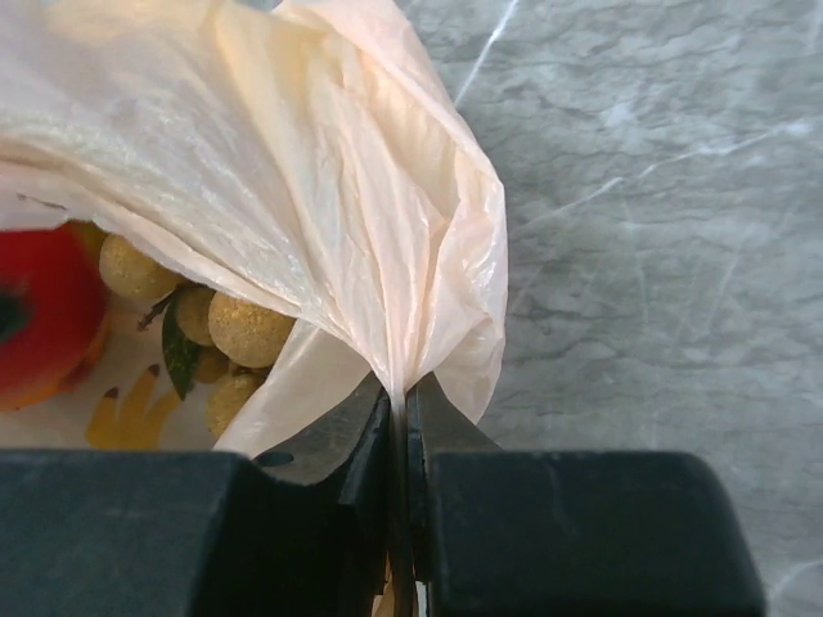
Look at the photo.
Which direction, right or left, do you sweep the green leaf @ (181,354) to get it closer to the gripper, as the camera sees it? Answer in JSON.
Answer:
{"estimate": "right"}
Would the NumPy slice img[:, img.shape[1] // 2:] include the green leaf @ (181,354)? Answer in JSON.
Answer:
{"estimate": "no"}
